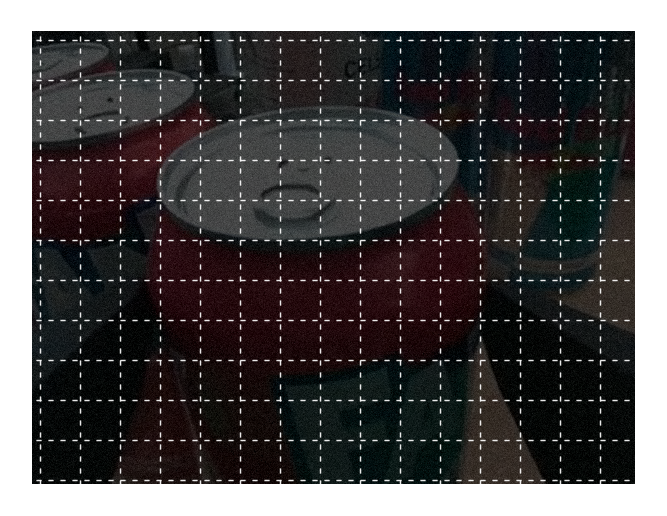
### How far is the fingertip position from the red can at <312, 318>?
I estimate 31 mm.

